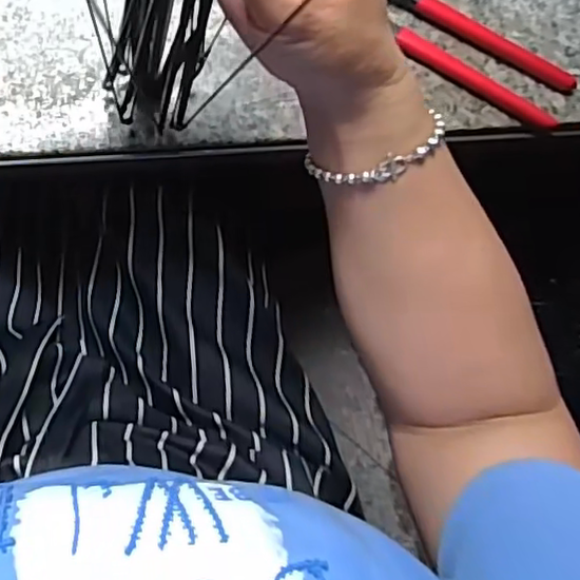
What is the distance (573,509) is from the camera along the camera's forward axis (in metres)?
0.32

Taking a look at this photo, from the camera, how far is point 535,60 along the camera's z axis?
0.43 m

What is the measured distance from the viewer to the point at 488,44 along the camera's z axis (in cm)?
43.0

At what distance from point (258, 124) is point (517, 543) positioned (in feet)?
0.76

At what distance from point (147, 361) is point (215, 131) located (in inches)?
7.85

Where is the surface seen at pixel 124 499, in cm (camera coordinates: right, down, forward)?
(-7.5, 8.8, 29.8)

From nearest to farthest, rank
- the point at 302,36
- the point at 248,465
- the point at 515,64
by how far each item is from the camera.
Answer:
the point at 302,36 → the point at 515,64 → the point at 248,465

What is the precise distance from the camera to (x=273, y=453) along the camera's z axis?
49.9 cm

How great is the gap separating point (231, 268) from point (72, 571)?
28.1 cm

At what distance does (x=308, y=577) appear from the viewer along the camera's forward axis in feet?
0.95

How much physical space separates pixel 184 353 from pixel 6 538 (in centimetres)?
24.4

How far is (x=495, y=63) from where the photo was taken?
43.3 centimetres

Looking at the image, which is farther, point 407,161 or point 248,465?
point 248,465

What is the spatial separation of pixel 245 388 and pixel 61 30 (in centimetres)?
28.9

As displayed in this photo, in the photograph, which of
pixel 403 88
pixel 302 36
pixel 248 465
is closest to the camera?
pixel 302 36

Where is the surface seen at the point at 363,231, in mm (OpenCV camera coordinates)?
(31, -30, 311)

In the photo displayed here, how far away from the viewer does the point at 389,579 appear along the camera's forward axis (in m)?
0.30

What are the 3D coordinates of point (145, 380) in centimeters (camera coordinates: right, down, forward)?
(-11.1, 6.4, 49.2)

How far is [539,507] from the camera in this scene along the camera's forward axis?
32.0cm

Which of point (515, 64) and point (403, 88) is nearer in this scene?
point (403, 88)

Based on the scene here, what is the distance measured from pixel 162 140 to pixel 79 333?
23.2cm

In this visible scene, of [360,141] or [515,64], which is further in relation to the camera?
[515,64]

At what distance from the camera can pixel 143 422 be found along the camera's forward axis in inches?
18.61
